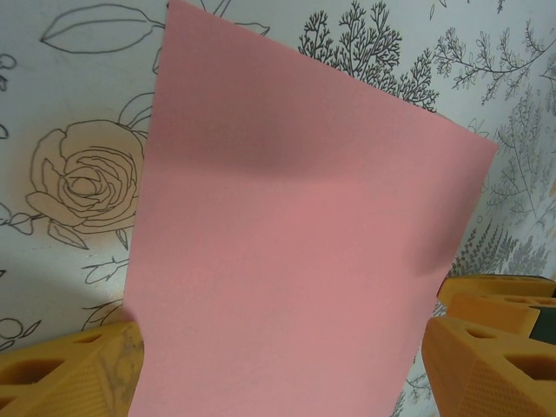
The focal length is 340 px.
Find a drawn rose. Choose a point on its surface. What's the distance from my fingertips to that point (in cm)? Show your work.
Where the fingertips would meet: pixel (281, 336), depth ≈ 9.3 cm
Drawn rose: pixel (85, 167), depth ≈ 7.3 cm
Ahead = object depth - fingertip depth = 7.3 - 9.3 = -2.0 cm
Right of the fingertips ≈ -4.2 cm
Down from the fingertips ≈ -4.4 cm
Distance = √(ahead² + right² + down²) = √((-2.0)² + (-4.2)² + (-4.4)²) = 6.4 cm
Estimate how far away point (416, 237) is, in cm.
17.4
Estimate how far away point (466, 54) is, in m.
0.15
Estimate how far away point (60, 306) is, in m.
0.08
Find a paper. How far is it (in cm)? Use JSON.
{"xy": [307, 200], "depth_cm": 11.7}
